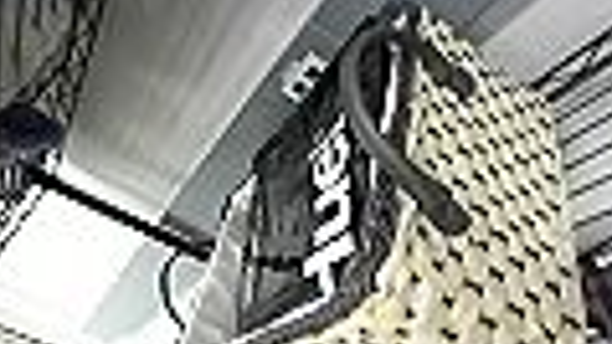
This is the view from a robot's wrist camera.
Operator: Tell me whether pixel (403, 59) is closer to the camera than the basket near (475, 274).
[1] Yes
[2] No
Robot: [2]
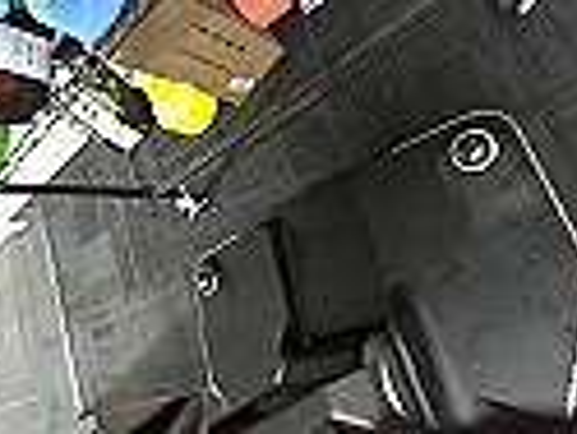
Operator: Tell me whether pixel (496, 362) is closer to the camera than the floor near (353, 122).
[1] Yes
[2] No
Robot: [1]
